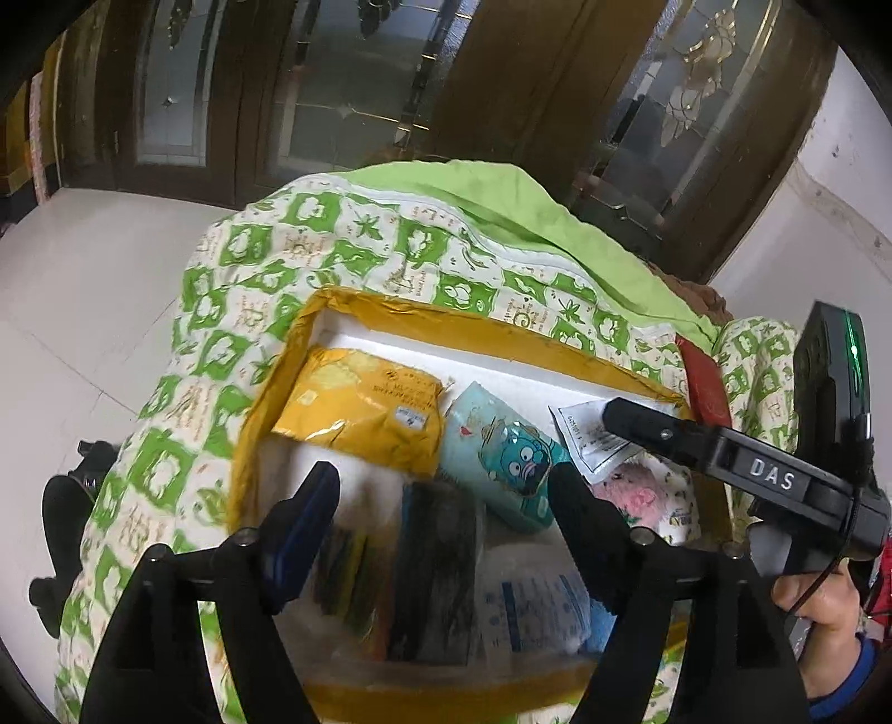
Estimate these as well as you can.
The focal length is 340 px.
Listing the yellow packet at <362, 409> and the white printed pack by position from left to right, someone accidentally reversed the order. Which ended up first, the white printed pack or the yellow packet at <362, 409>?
The white printed pack.

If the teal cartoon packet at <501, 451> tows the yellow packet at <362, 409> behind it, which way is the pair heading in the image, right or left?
Right.

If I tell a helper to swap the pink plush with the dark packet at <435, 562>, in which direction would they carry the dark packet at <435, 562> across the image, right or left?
Right.

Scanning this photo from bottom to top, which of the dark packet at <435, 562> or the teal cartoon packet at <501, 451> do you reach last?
The teal cartoon packet.

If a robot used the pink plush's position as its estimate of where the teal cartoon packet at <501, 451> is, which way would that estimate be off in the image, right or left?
Right.

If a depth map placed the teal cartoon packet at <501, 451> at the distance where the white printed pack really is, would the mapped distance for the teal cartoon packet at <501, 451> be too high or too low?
Too low.

